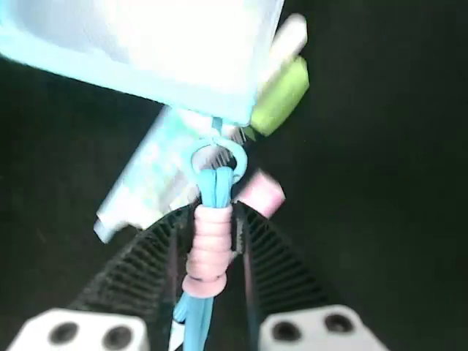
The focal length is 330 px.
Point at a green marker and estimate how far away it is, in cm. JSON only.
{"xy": [281, 91], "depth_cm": 17.9}
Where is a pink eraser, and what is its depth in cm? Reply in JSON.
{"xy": [259, 191], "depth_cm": 18.9}
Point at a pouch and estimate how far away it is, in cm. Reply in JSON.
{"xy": [146, 37], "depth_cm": 17.2}
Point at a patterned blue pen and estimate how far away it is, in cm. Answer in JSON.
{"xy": [146, 175], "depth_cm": 18.0}
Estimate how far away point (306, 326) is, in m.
0.077
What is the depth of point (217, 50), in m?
0.173
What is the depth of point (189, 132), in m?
0.172
